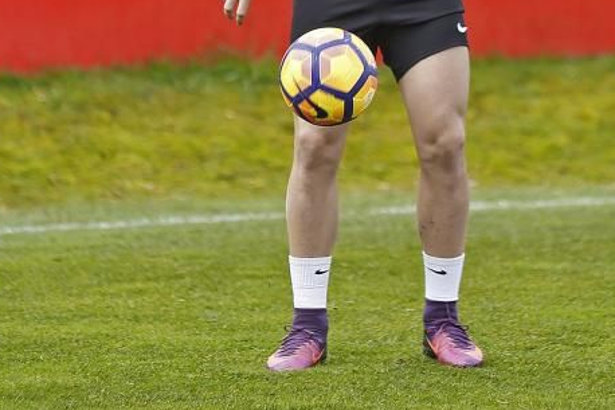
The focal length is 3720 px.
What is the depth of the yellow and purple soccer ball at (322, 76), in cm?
1099.2
